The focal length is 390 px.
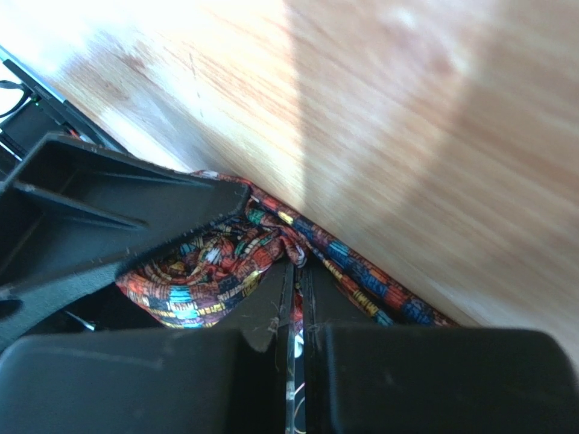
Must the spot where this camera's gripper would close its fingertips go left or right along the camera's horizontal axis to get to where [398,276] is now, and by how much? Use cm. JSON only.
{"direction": "right", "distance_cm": 2.5}

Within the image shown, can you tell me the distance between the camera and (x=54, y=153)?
14.9cm

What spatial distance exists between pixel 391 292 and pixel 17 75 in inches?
22.77

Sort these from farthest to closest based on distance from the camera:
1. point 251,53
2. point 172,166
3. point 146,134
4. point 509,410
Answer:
point 172,166 → point 146,134 → point 251,53 → point 509,410

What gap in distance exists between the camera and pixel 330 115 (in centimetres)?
6.6

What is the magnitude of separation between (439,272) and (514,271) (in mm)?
22

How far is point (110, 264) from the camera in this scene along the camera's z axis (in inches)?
4.94

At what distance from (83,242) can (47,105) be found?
0.425 metres

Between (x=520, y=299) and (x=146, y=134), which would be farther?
(x=146, y=134)

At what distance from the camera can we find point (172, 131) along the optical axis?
167 millimetres

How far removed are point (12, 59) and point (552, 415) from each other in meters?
0.616

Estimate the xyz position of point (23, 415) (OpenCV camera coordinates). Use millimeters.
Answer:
(-21, 15, 31)

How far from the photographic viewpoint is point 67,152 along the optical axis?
150 mm

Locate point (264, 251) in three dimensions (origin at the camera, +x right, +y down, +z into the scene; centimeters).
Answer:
(-0.8, 1.1, 13.0)

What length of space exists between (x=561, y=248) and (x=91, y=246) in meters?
0.133

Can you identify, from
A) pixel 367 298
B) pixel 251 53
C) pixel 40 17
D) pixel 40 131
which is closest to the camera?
pixel 251 53

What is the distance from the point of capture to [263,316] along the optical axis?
0.083 metres

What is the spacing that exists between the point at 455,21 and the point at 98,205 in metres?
0.138

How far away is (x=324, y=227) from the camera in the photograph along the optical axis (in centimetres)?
11.9

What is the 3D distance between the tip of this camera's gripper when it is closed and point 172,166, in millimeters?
131

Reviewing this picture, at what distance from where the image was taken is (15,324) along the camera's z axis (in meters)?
0.123

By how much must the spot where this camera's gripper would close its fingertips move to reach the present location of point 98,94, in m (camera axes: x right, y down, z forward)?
(-0.117, -0.089, 0.081)

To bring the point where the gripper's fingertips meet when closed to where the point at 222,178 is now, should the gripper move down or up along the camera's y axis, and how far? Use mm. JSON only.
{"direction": "up", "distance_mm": 32}

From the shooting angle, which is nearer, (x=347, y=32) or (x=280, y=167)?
(x=347, y=32)

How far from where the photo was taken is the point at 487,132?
0.044 meters

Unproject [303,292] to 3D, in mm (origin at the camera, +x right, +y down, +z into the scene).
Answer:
(4, 20, 104)

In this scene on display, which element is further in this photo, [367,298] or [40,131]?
[40,131]
